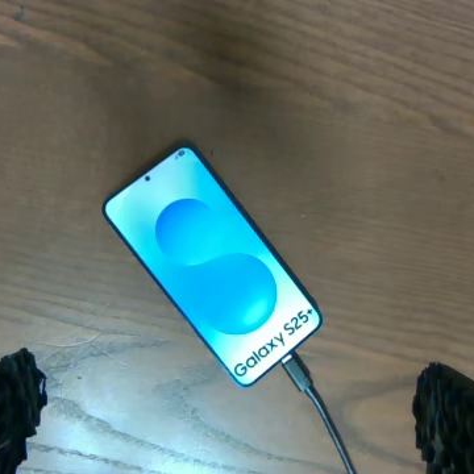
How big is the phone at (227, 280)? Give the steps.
Physical size ~ 15.6 cm
Opposite edges: (143, 172), (286, 354)
Size in the image = sqrt((286 - 143)**2 + (354 - 172)**2) = 231 px
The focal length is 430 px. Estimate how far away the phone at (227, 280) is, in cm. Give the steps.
Depth = focal length * physical size / size in the image = 430 * 15.6 / 231 = 29.0 cm
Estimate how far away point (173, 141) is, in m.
0.30
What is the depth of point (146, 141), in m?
0.29
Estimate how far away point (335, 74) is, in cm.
31.9
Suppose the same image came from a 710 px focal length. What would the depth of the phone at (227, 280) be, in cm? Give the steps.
Depth = focal length * physical size / size in the image = 710 * 15.6 / 231 = 47.9 cm
